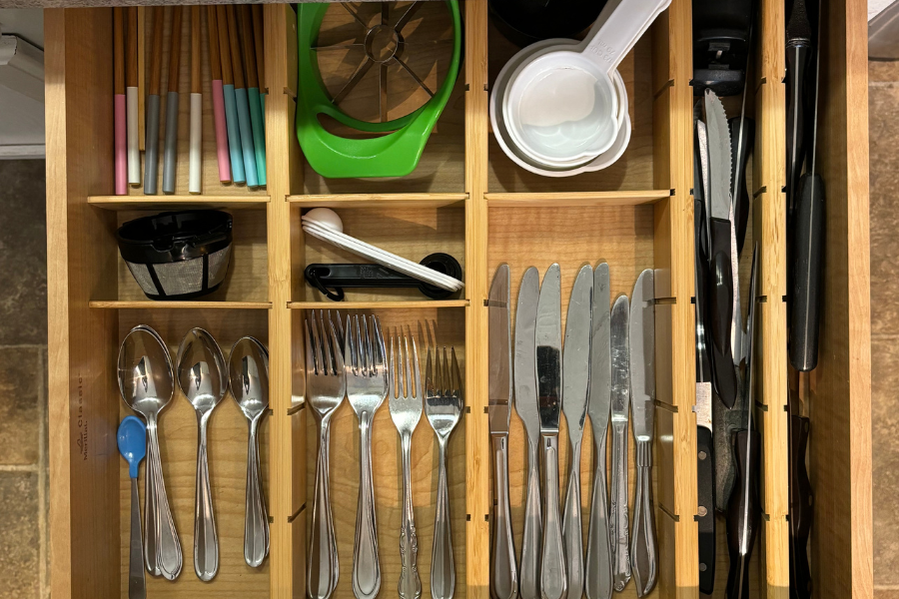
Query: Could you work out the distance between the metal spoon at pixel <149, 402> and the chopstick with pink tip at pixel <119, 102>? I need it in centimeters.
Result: 21.6
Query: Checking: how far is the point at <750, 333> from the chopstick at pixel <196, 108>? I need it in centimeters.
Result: 42.2
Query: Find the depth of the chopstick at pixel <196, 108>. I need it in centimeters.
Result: 59.1
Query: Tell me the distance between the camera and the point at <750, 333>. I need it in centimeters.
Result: 57.0
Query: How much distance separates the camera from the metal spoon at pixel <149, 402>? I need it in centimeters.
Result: 59.5
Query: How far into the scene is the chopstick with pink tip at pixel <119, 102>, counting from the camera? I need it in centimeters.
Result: 58.9
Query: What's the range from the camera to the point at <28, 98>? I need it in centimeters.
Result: 57.3
